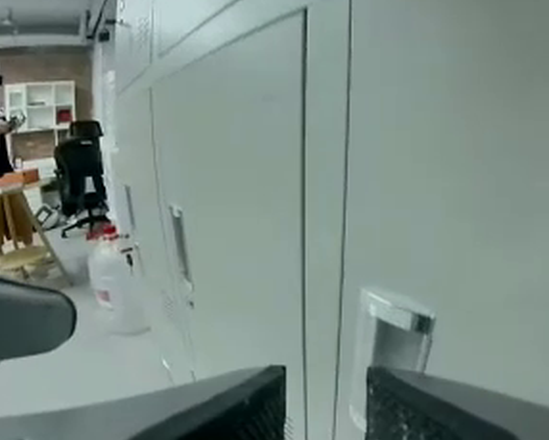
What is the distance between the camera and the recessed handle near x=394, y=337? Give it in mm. 127 mm
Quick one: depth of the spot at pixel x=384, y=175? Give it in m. 0.117 m
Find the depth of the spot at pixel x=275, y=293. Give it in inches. 8.0 in
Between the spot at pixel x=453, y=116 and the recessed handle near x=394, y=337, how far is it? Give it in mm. 103 mm
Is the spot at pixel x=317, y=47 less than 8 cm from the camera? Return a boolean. false
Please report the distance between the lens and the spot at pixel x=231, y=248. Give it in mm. 243 mm
